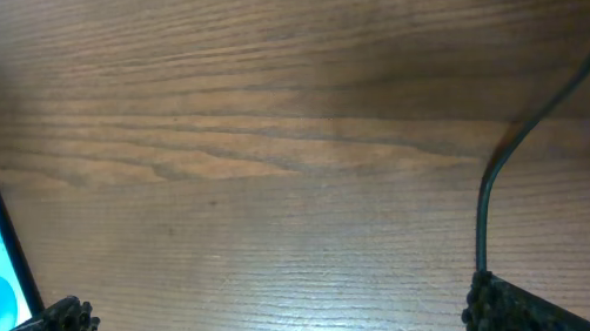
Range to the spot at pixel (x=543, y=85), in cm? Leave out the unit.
21.4
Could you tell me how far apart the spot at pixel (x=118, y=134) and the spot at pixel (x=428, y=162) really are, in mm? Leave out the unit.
217
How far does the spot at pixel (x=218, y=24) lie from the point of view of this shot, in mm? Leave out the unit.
268
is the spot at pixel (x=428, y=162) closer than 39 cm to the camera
Yep
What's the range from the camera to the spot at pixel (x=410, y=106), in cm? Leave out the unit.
23.0
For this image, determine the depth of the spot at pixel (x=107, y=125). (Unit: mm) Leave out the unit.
282
